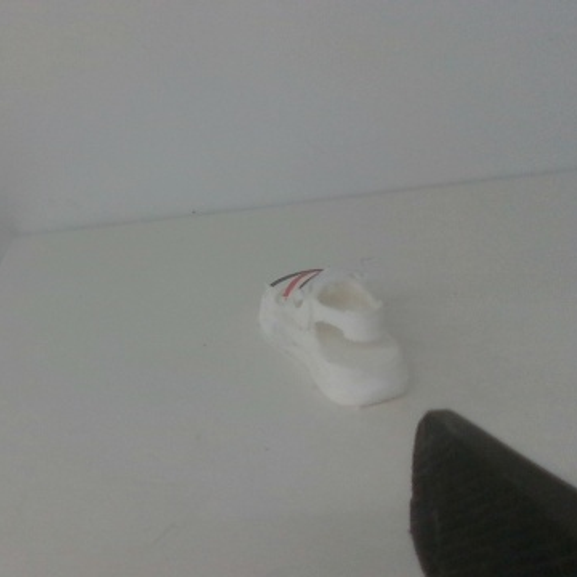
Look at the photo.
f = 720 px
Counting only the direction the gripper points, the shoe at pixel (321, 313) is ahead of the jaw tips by 248 millimeters.
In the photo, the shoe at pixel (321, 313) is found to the right of the gripper.
